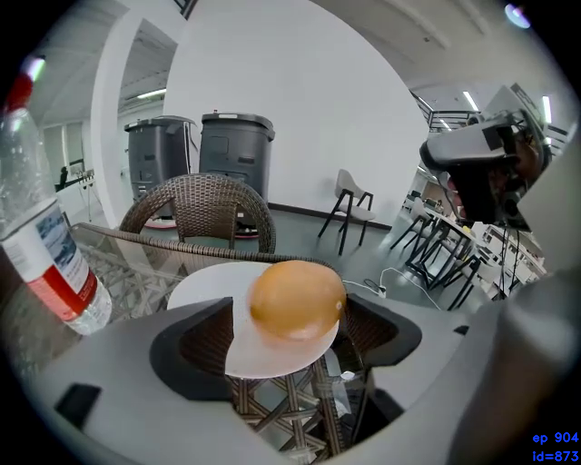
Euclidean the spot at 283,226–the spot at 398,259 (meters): 1.55
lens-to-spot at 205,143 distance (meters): 0.82
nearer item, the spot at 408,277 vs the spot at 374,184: spot at 408,277
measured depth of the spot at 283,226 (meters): 1.60
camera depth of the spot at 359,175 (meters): 1.76
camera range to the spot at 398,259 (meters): 1.50
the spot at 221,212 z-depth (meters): 0.52
